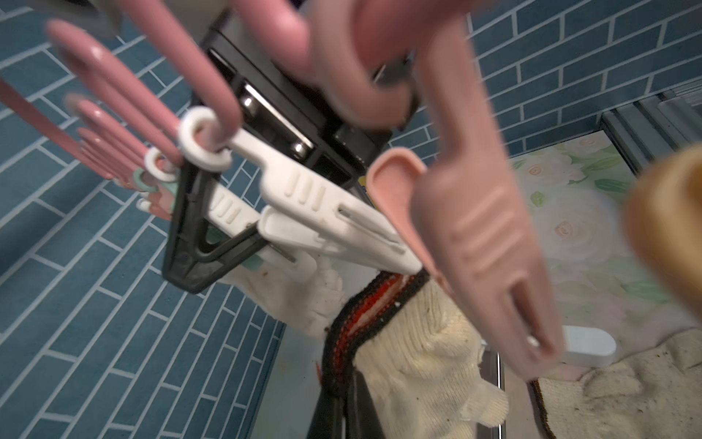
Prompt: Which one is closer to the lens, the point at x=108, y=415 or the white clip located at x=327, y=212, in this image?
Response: The white clip located at x=327, y=212.

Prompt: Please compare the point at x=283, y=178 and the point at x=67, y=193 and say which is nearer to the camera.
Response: The point at x=283, y=178.

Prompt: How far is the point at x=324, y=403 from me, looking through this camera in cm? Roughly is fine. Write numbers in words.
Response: Seven centimetres.

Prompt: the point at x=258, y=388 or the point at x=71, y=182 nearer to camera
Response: The point at x=71, y=182.

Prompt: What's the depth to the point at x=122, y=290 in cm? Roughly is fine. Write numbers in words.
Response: Forty centimetres.

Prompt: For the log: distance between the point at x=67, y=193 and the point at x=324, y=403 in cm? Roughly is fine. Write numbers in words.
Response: Fifty-two centimetres.

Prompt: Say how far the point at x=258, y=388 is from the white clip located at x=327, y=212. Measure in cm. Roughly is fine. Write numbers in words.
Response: Sixty-three centimetres.

